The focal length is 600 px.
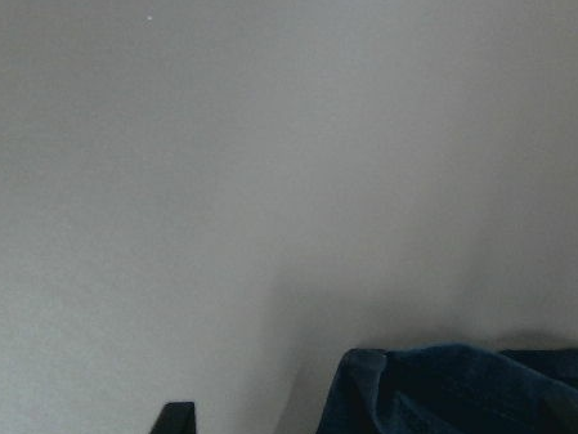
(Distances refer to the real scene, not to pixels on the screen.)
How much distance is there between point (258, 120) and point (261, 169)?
0.076 ft

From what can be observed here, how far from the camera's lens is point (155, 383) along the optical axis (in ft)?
0.75

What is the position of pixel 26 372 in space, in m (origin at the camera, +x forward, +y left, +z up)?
(0.223, 0.095, -0.056)

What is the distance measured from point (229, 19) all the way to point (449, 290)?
0.16 metres

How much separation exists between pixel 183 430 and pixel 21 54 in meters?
0.20

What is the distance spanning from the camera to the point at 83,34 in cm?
26.4

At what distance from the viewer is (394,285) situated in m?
0.25

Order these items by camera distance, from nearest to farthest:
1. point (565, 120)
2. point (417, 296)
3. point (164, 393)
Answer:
point (164, 393), point (417, 296), point (565, 120)

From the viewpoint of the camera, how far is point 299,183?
10.21 inches

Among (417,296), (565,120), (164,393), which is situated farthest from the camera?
(565,120)

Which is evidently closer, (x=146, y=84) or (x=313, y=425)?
(x=313, y=425)

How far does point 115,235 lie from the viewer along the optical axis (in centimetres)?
24.2

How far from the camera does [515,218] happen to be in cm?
27.0

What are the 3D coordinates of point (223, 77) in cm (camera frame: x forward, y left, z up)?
(26.8, 2.9, 6.2)

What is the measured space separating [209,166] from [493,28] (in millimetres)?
159

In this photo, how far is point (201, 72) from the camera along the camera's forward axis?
0.27 meters

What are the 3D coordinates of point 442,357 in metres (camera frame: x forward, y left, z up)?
(0.246, -0.063, -0.058)

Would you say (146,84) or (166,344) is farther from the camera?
(146,84)

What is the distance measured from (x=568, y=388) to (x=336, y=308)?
4.20 inches

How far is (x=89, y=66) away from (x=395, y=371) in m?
0.18

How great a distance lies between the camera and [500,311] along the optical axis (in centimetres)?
25.6

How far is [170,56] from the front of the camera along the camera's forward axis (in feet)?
0.88

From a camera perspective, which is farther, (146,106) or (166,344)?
(146,106)
